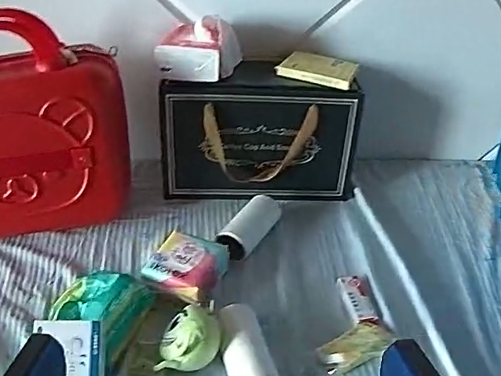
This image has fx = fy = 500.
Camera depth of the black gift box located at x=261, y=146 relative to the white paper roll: farther.
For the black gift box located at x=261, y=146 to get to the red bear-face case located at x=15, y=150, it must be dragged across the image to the left.
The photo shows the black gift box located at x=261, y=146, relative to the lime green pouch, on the right.
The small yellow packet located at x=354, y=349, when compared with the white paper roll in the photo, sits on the right.
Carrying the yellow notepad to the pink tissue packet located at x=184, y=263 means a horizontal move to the left in the frame.
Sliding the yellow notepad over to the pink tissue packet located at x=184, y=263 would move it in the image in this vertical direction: down.
